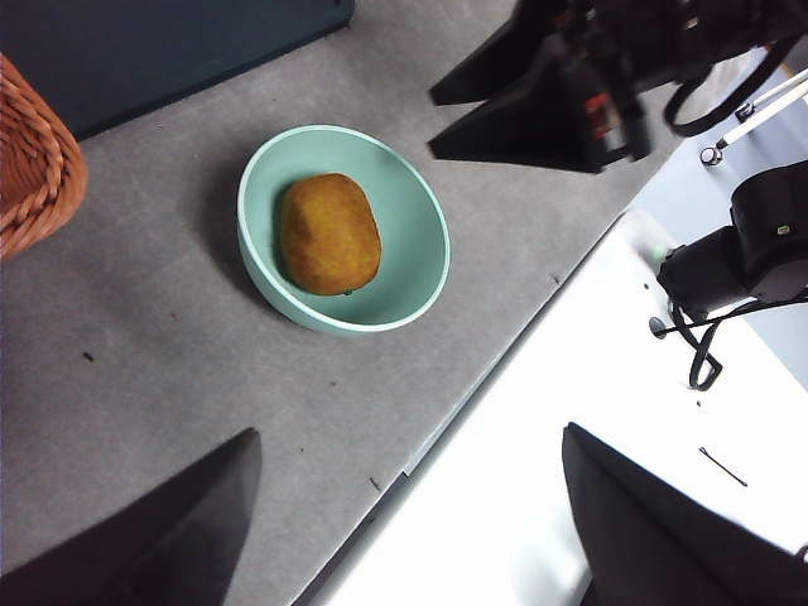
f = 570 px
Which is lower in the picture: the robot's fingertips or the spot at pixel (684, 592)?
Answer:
the spot at pixel (684, 592)
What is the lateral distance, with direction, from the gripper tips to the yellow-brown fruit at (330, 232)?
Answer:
46 mm to the left
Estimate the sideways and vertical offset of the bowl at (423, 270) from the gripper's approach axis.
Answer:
5 mm to the right, 29 mm down
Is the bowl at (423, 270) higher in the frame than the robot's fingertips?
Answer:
yes
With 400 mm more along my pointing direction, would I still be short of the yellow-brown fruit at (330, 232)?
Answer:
no
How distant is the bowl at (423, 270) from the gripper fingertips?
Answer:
221 mm
